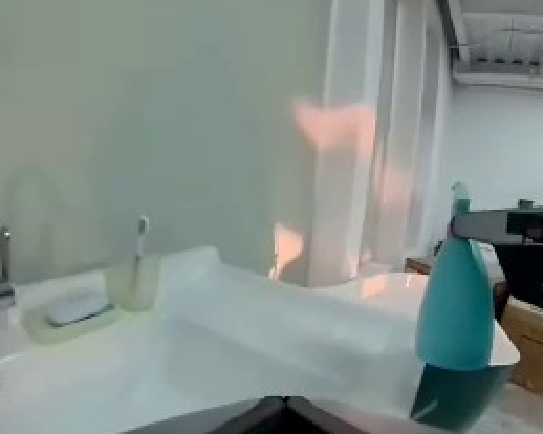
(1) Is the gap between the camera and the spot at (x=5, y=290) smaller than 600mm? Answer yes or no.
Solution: yes
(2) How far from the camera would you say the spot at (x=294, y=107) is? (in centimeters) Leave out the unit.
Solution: 122.2
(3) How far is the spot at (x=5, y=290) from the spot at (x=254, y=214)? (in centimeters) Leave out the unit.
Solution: 83.1
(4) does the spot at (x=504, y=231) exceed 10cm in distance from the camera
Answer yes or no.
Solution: yes
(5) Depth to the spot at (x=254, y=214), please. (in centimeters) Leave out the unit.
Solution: 110.6
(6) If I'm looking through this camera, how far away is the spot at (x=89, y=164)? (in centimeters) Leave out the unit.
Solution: 61.0
